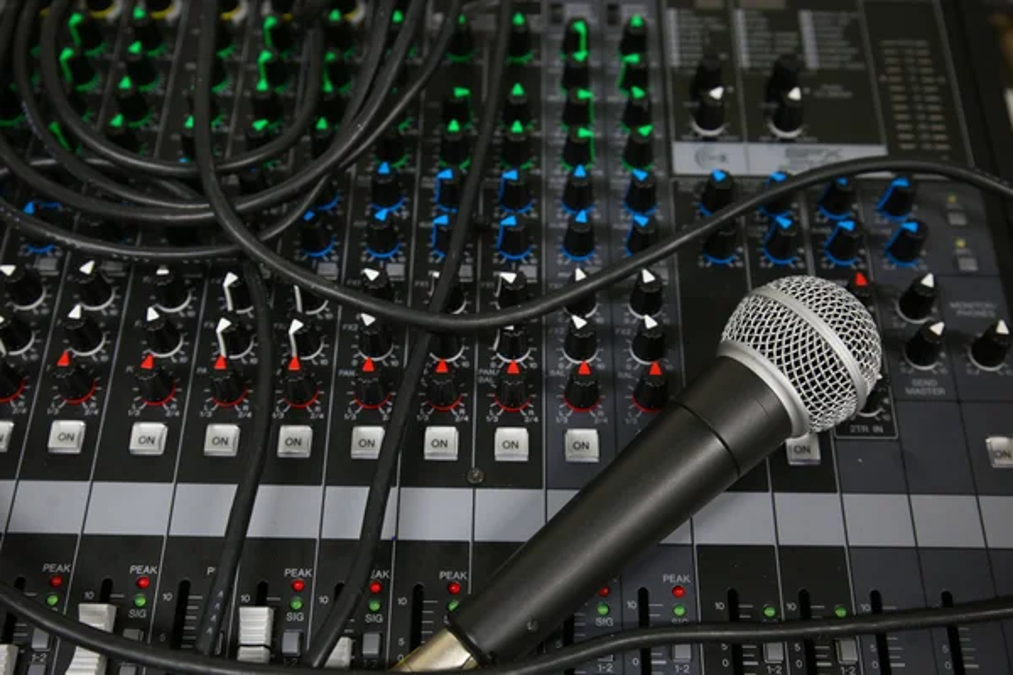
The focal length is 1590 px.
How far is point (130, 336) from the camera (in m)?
0.573
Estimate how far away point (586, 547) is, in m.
0.500
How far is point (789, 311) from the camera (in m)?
0.505
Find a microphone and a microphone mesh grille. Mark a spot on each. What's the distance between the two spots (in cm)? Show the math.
Microphone: at (676, 463), depth ~ 50.7 cm
Microphone mesh grille: at (812, 345), depth ~ 49.8 cm
Offset in the image plane ~ 5.6 cm
Depth offset = 50.7 - 49.8 = 0.9 cm
Total distance = sqrt(offset in the image plane**2 + depth offset**2) = sqrt(5.6**2 + 0.9**2) = 5.7 cm
